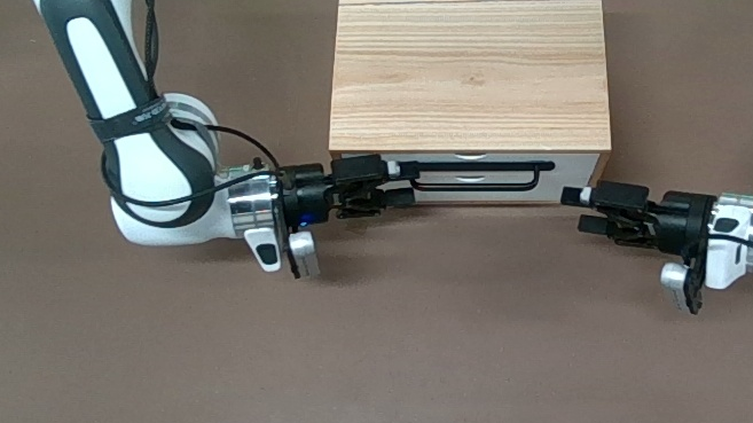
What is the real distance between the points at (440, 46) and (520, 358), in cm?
44.1
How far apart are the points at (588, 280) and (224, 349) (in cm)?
52.7
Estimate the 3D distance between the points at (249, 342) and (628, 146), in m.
0.631
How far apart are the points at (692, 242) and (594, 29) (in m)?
0.313
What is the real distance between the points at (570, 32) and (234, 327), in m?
0.617
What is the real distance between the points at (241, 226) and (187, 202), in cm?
13.0
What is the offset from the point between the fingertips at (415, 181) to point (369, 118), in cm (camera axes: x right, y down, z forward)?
-5.5, -7.8, -2.1
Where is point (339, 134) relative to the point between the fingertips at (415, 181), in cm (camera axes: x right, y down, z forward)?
-9.1, -5.7, -2.7
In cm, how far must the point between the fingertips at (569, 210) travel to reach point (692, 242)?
15.9
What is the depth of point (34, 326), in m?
1.062
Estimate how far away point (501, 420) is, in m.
1.020
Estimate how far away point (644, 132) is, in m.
1.156
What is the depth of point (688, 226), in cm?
83.3
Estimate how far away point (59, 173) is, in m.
1.141
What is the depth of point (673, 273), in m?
0.794
